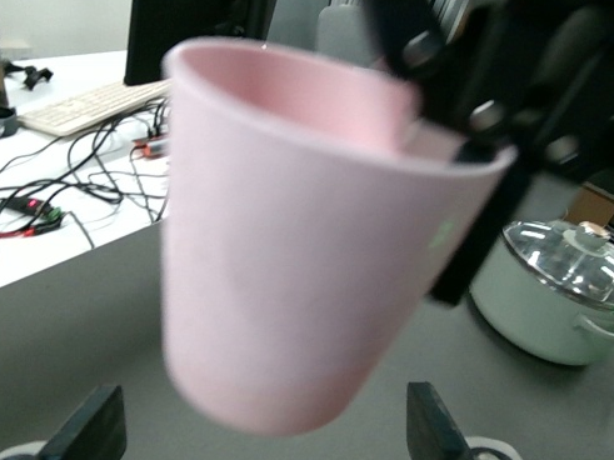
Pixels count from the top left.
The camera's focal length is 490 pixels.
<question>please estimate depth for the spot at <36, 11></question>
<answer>83.7 inches</answer>
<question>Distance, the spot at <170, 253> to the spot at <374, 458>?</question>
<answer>19.7 inches</answer>
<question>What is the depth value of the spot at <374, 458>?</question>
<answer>21.9 inches</answer>
